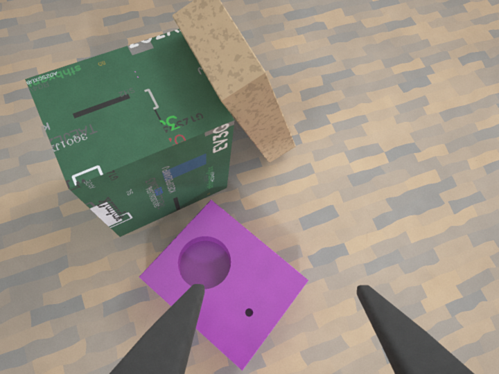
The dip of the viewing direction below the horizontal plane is 69°.
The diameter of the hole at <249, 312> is 4 mm.
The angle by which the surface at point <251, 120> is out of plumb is 0°.
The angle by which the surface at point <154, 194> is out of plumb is 0°.
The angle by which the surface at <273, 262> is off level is 0°.
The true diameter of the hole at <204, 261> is 30 mm.
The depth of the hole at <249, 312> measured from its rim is 7 mm.
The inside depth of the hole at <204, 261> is 13 mm.
